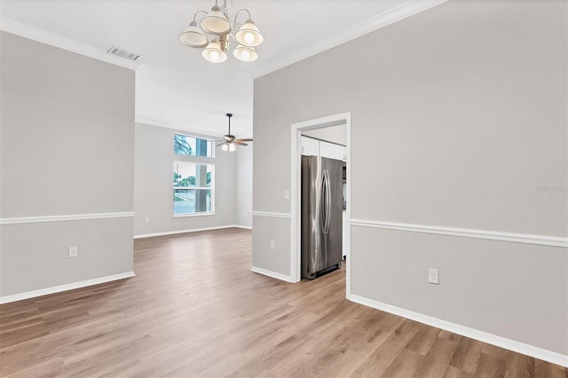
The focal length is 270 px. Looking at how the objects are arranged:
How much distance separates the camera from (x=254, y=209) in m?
4.18

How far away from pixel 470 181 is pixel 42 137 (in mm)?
4541

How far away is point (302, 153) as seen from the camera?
158 inches

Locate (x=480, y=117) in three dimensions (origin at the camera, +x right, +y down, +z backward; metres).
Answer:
(1.65, -0.60, -2.26)

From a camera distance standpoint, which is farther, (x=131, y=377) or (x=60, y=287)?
(x=60, y=287)

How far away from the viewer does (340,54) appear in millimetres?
3168

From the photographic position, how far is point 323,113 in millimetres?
3336

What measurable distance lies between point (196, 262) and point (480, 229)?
4024 millimetres

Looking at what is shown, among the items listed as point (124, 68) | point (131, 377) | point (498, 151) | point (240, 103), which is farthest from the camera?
point (240, 103)

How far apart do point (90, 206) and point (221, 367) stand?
113 inches

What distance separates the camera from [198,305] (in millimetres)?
2855

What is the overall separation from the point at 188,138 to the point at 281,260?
5.85 m

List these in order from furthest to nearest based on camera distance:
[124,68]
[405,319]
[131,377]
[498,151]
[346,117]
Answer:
[124,68] > [346,117] > [405,319] > [498,151] > [131,377]

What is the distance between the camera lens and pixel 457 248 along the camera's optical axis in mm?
2365

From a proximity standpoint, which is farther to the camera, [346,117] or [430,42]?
[346,117]

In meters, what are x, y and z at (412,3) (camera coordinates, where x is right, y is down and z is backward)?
(1.21, -1.75, -2.55)

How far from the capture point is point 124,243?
3.84 m

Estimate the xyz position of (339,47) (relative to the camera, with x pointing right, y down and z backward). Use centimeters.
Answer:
(65, -167, -317)

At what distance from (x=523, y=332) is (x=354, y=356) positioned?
1309mm

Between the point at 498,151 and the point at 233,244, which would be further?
the point at 233,244

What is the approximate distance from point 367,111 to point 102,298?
362cm

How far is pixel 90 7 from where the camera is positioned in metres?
2.68

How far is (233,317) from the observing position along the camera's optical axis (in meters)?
2.61
